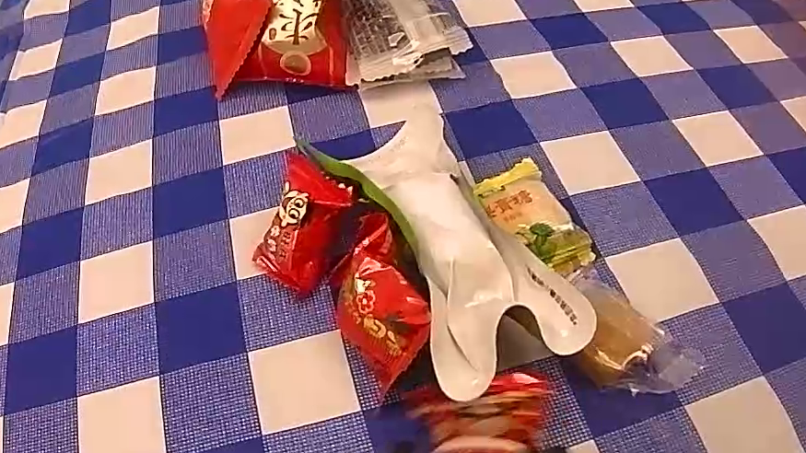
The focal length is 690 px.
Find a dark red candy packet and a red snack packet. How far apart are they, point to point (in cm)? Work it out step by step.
Dark red candy packet: at (382, 313), depth ~ 17.3 cm
Red snack packet: at (296, 247), depth ~ 19.5 cm
Gap in the image plane ~ 3.5 cm
Depth gap = 19.5 - 17.3 = 2.2 cm
Straight-line distance = sqrt(gap in the image plane**2 + depth gap**2) = sqrt(3.5**2 + 2.2**2) = 4.1 cm
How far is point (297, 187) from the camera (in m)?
0.20
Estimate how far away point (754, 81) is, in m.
0.28
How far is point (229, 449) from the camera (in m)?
0.17
